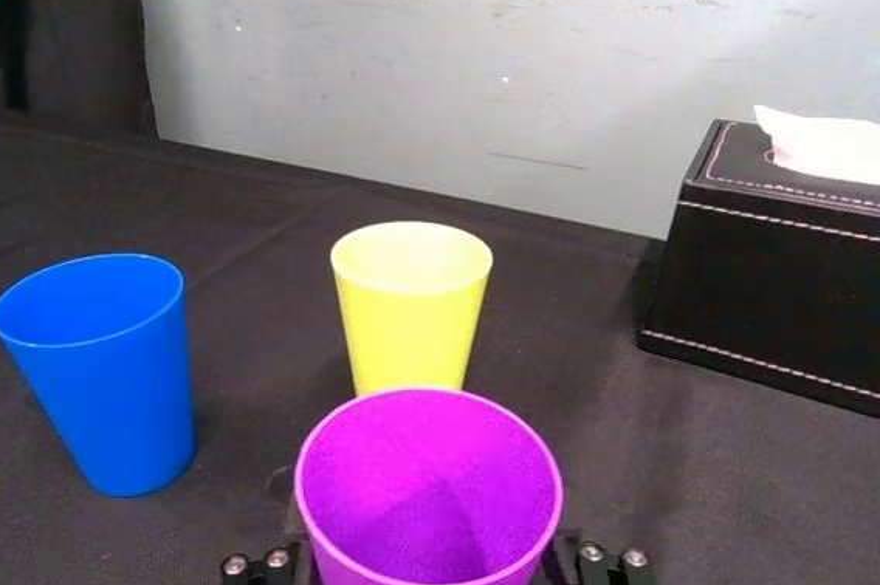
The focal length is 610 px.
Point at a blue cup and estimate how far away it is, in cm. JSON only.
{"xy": [85, 384], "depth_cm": 20.2}
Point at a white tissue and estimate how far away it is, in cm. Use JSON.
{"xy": [823, 147], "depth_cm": 29.0}
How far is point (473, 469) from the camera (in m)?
0.178
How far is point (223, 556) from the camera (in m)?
0.221
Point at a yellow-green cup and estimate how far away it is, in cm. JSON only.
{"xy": [409, 276], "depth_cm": 27.8}
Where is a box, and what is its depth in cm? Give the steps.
Pixel: (767, 283)
Opposite edges: (757, 380), (815, 178)
Apparent span = √((815 − 757)² + (380 − 178)²) = 210 px
True span ≈ 9.9 cm
Depth = focal length × true span ÷ apparent span = 610 × 9.9 ÷ 210 = 28.8 cm
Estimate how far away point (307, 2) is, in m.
0.779
